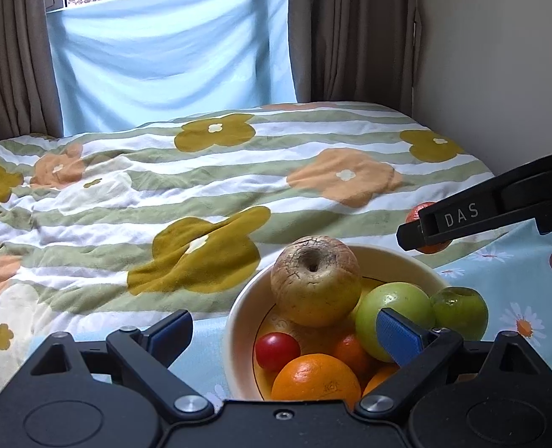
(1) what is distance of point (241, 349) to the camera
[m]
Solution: Maybe 0.22 meters.
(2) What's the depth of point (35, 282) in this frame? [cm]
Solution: The camera is 54 centimeters from point (35, 282).
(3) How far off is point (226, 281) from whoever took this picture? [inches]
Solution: Maybe 21 inches.
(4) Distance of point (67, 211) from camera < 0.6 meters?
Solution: nope
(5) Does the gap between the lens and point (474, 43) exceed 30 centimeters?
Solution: yep
